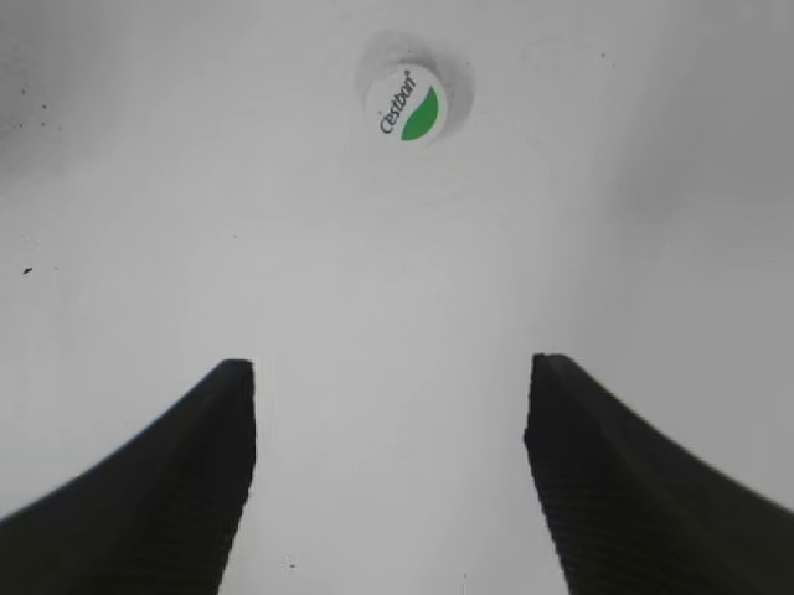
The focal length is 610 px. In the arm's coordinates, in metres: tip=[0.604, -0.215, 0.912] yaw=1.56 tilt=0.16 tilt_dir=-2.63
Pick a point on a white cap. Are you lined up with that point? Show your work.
White cap: pixel (406, 105)
Where the gripper would land: (413, 249)
Offset right in the image ≈ -0.003 m
Offset up in the image ≈ 0.055 m
Image right, in the arm's axes = (cos(yaw), sin(yaw)) = (cos(1.56), sin(1.56)) = (0.011, 1.000)
Image up, in the arm's axes = (-sin(yaw), cos(yaw)) = (-1.000, 0.011)
Move = offset right · image right + offset up · image up = -0.003 · (0.011, 1.000) + 0.055 · (-1.000, 0.011) = (-0.055, -0.002) m
Target = tip + move = (0.604, -0.215) + (-0.055, -0.002) = (0.549, -0.217) m
Length of the move = √((-0.055)² + (-0.002)²) = 0.055 m
Lined up (within 0.02 m)? 0.055 ≥ 0.02, so no
